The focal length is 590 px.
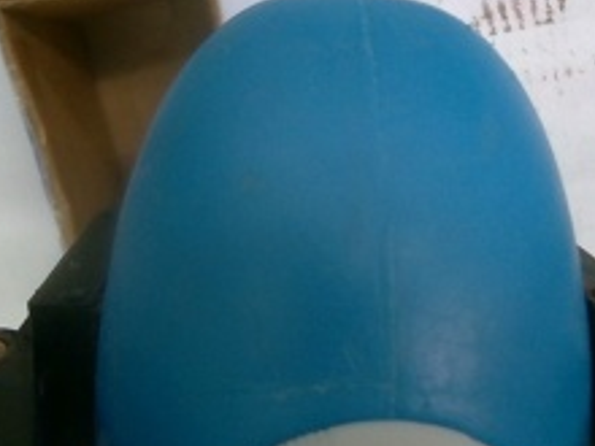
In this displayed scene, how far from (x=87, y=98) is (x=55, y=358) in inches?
13.89

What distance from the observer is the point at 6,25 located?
263 millimetres

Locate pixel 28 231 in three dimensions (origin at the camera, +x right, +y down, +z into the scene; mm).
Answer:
(-220, 7, 461)

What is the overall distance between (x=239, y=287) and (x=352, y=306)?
1.2 cm

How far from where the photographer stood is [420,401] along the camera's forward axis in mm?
61

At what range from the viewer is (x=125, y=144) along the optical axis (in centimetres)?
44.3

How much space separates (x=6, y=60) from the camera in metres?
0.263

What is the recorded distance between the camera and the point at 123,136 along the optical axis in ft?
1.448

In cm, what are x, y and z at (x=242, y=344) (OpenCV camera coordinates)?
(-0.6, 1.3, 6.3)

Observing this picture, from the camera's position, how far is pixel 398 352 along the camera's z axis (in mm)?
62

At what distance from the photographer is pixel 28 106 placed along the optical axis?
272 millimetres

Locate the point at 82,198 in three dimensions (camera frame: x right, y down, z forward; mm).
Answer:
(-123, -14, 325)

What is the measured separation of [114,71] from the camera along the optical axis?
42.8cm

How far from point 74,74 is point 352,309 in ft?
1.186

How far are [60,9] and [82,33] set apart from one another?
0.110m

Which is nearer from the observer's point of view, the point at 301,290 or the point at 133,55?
the point at 301,290

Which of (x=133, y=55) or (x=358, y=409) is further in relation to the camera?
(x=133, y=55)

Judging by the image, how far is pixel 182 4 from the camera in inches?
16.54

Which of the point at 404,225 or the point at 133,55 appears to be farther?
the point at 133,55

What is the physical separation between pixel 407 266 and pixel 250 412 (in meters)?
0.023
